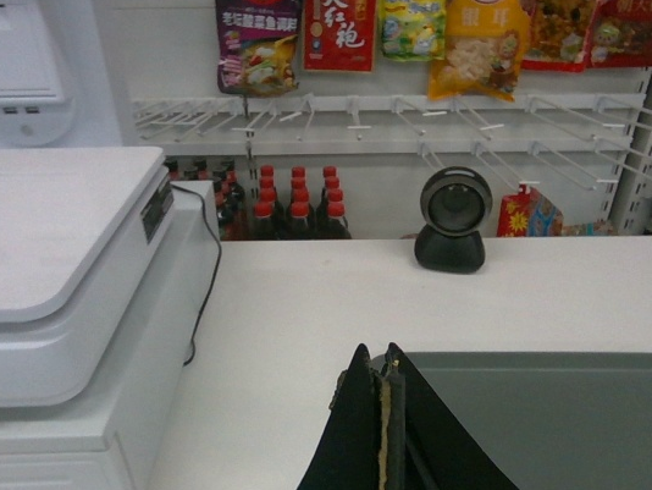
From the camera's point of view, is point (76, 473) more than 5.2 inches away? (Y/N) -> Y
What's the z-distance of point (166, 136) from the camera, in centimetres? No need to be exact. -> 110 centimetres
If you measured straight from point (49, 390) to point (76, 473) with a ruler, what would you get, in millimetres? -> 63 millimetres
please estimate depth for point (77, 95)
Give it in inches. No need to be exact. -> 22 inches
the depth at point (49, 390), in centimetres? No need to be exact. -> 29 centimetres
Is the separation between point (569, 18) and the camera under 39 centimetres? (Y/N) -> N
